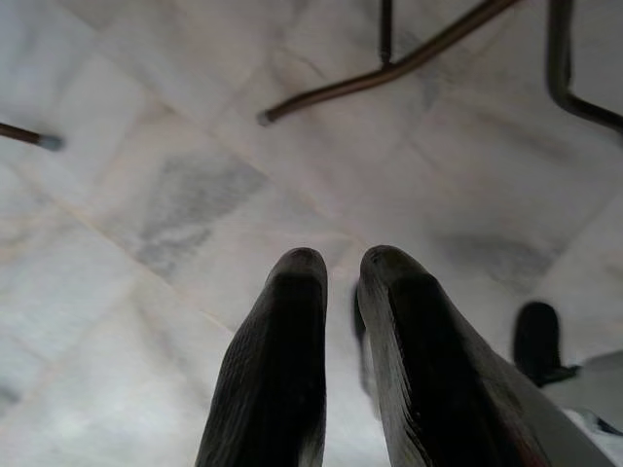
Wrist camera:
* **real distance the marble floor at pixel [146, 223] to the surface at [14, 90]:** 44.1 cm
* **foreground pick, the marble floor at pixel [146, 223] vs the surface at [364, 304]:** the surface at [364, 304]
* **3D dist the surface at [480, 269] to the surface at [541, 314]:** 12.2 cm
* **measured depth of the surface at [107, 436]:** 66.3 cm
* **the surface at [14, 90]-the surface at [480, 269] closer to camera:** the surface at [480, 269]
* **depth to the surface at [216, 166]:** 69.3 cm
